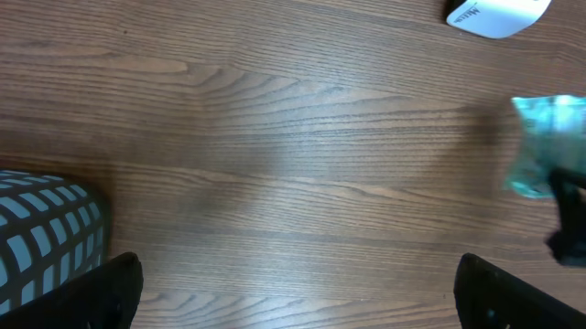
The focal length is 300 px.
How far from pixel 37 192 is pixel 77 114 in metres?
0.121

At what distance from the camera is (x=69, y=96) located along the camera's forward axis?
12.99 inches

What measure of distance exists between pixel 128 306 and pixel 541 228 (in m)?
0.545

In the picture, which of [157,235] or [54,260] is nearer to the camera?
[54,260]

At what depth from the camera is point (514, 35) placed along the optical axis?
0.393 metres

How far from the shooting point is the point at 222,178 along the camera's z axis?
364 millimetres

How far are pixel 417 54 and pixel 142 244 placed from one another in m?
0.419

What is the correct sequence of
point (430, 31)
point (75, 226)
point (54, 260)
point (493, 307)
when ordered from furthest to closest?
point (430, 31) > point (75, 226) > point (54, 260) > point (493, 307)

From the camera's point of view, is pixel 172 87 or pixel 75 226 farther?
pixel 172 87

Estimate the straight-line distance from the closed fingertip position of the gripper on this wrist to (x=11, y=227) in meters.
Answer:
0.210

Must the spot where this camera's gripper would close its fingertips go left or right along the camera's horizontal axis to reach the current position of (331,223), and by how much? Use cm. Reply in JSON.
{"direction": "right", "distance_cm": 4.9}

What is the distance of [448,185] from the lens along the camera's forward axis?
0.407 m

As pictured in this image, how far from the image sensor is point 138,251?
1.191 feet

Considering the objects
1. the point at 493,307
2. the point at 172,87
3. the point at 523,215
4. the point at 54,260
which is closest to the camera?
the point at 493,307

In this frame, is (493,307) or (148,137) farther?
(148,137)

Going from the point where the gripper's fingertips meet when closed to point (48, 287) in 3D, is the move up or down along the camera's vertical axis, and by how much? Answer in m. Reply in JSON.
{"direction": "down", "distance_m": 0.055}

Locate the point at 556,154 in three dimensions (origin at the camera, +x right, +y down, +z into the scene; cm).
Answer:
(27.5, -1.1, 30.9)

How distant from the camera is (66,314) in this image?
0.069 metres

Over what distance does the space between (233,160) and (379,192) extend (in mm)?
194

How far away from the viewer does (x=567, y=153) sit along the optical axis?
30.3 centimetres

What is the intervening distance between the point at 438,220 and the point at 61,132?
1.587 ft

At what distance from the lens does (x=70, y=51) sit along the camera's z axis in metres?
0.325

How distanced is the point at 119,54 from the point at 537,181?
1.609ft

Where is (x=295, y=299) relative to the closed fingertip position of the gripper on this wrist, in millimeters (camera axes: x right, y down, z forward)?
(1, 146, 302)

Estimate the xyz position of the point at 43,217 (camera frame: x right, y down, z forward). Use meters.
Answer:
(-0.192, 0.039, 0.224)

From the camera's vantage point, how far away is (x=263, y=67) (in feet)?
1.163

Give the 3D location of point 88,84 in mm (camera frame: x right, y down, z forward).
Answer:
(-232, -91, 331)
